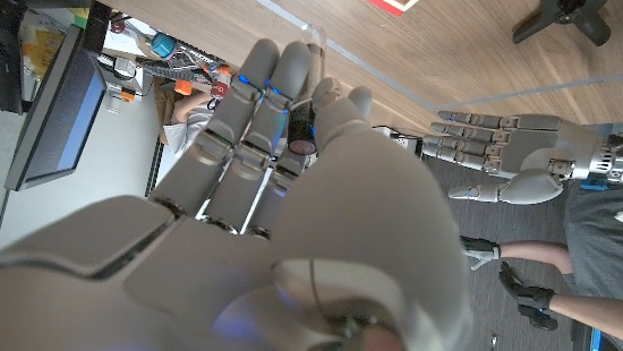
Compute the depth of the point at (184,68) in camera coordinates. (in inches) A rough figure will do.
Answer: Estimated at 38 in.
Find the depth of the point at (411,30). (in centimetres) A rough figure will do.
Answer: The depth is 40 cm.
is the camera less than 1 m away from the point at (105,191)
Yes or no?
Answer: No
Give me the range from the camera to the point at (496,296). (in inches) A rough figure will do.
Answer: The depth is 63 in.
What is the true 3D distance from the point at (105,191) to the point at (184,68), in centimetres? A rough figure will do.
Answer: About 152 cm.
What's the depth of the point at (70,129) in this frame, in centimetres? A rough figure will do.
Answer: Maybe 77 cm.
